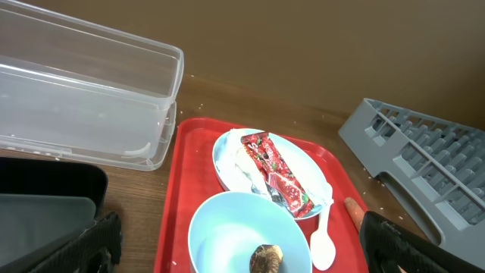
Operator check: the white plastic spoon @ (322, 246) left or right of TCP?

The white plastic spoon @ (322, 246)? right.

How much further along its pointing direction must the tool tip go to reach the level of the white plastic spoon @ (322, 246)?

The white plastic spoon @ (322, 246) is 13.8 cm ahead.

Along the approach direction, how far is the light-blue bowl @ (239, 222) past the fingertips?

14.1 cm along the approach axis.

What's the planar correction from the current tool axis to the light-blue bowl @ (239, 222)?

Aligning the claw with the light-blue bowl @ (239, 222) in the tool frame takes 0.3 cm to the left and 14.1 cm down.

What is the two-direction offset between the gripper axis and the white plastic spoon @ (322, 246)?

The alignment correction needed for the white plastic spoon @ (322, 246) in the tool frame is 9.7 cm to the right and 17.8 cm down.

